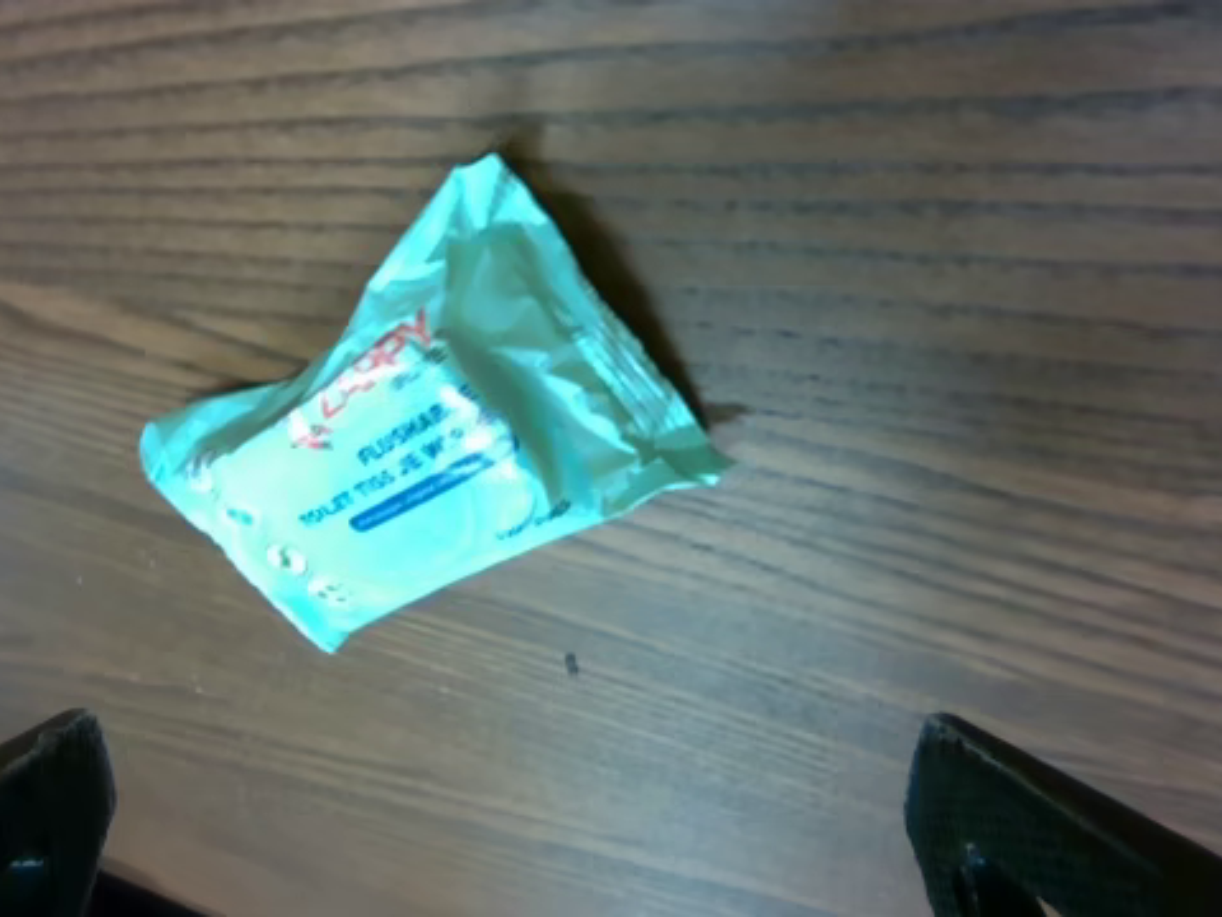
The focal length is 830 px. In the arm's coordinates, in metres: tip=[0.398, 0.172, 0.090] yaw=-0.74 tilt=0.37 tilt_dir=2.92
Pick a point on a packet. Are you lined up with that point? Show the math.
Packet: at (487, 424)
Spot straight below the gripper: (650, 392)
Offset right in the image ≈ -0.027 m
Offset up in the image ≈ -0.002 m
Image right, in the arm's axes = (cos(yaw), sin(yaw)) = (cos(-0.74), sin(-0.74)) = (0.738, -0.674)
Image up, in the arm's axes = (-sin(yaw), cos(yaw)) = (0.674, 0.738)
Move = offset right × image right + offset up × image up = -0.027 × (0.738, -0.674) + (-0.002) × (0.674, 0.738) = (-0.021, 0.017) m
Goal = tip + move = (0.398, 0.172) + (-0.021, 0.017) = (0.377, 0.189) m
Length of the move = √((-0.021)² + 0.017²) = 0.027 m
Lined up (within 0.02 m)? 0.027 ≥ 0.02, so no
